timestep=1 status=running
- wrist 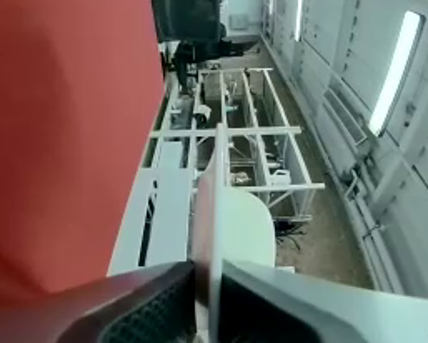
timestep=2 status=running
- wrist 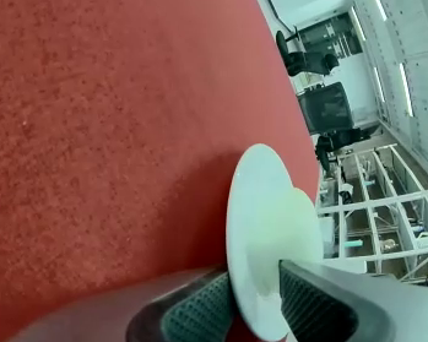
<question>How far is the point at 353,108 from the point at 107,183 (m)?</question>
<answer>6.1</answer>
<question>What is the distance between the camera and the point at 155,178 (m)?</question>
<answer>0.1</answer>
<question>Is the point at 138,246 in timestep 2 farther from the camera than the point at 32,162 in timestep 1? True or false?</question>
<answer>False</answer>
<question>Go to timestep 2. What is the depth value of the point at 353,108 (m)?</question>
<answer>4.3</answer>
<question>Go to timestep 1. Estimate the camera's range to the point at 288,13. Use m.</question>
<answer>4.7</answer>
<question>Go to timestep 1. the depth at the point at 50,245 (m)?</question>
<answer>0.2</answer>
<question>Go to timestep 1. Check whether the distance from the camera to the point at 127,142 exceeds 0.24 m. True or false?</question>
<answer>True</answer>
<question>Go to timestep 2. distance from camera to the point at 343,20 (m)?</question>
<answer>3.5</answer>
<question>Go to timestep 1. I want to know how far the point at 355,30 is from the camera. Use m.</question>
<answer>3.1</answer>
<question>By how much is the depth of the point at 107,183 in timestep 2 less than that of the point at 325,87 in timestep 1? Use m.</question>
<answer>3.9</answer>
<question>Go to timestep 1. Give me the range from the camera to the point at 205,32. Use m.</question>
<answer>2.0</answer>
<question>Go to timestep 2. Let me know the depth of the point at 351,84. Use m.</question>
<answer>4.1</answer>
